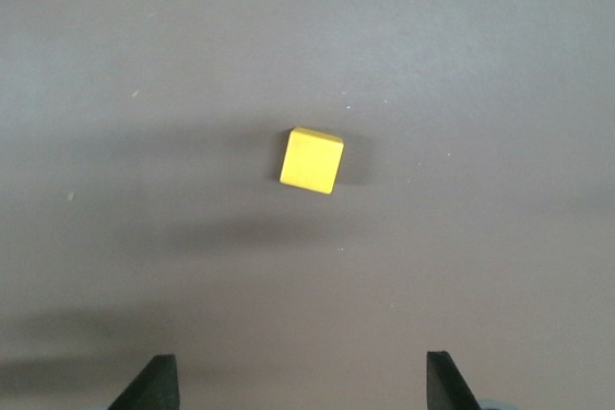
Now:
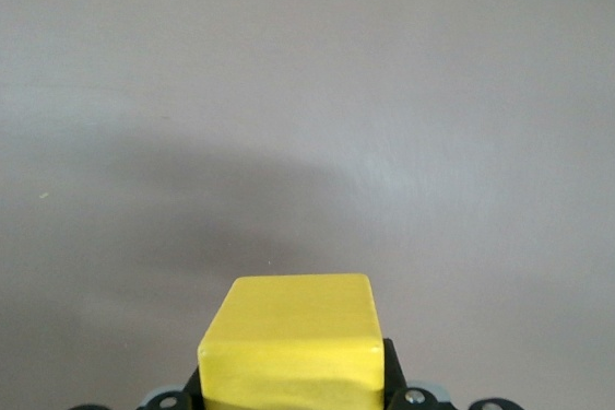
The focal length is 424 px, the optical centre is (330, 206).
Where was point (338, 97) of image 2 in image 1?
out of view
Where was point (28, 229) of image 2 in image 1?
[135, 129]
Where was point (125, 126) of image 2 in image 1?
[181, 7]
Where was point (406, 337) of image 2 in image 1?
[488, 121]
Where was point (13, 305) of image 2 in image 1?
[148, 198]
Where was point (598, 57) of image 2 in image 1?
out of view
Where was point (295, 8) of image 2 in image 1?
out of view
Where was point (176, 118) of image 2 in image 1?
out of view
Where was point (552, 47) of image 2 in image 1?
out of view
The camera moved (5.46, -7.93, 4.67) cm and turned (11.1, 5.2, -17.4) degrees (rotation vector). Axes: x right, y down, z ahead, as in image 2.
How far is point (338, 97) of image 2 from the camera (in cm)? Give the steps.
Same point in image 1: out of view, so can't triangulate
Estimated depth ≈ 37.5 cm
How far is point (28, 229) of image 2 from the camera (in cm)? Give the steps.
Same point in image 1: (135, 129)
Lens distortion: small
Without the rotation = (135, 129) rotated by (-11.1, -5.2, 17.4) degrees = (114, 148)
Disparity in x = 114 - 28 = 86 px
Pixels from centre = 114 - 330 = -216 px
Depth = (focal length · move right - pixels from centre · move ahead) / disparity = (424 · 5.46 - (-216) · 4.67) / 86 = (2315.04 - (-1008.72)) / 86 = 3323.76 / 86 = 38.6 cm
